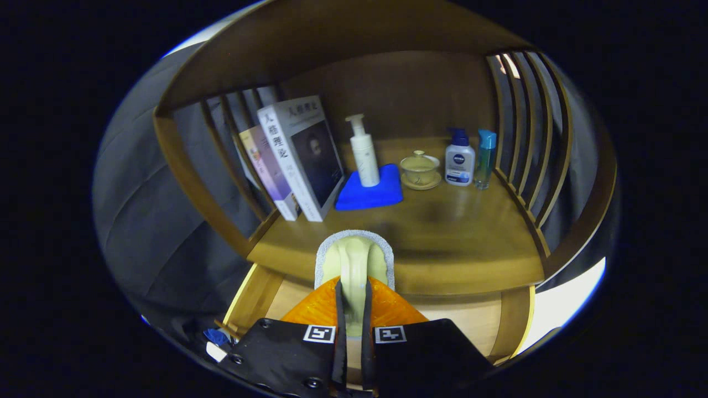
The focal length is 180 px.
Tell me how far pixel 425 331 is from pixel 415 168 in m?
0.320

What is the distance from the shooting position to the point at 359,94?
1.134 feet

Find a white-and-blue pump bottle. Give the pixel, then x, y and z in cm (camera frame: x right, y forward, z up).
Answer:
[459, 161], at (19.5, 30.3, 10.1)

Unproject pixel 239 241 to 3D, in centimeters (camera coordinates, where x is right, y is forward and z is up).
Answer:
(-23.8, 30.1, -8.0)

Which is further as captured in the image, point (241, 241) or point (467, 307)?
point (241, 241)

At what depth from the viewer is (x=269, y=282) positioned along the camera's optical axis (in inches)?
13.20

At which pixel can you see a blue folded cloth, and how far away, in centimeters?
[381,194], 34.8 centimeters

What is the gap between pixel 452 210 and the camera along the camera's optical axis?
11.59 inches

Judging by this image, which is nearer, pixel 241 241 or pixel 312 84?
pixel 241 241

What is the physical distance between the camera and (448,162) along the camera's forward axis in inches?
12.73

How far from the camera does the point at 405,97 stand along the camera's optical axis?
1.063 feet

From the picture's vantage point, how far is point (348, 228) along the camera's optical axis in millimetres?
325

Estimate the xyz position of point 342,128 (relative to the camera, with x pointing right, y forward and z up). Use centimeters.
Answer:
(-4.2, 41.7, 22.6)

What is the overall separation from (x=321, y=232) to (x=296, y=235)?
0.055 meters

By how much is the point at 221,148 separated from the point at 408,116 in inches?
15.83

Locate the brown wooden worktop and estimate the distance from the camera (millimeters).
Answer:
(442, 231), 263 millimeters

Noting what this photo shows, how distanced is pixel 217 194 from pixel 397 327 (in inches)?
35.37

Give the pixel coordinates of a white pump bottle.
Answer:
(364,152)

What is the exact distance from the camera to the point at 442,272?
8.12 inches

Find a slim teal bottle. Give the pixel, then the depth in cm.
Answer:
(486, 157), 26.6 cm

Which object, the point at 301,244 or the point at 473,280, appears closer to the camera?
the point at 473,280

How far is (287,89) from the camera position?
0.361 meters

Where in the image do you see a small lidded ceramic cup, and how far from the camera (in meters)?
(420, 168), 0.324 meters
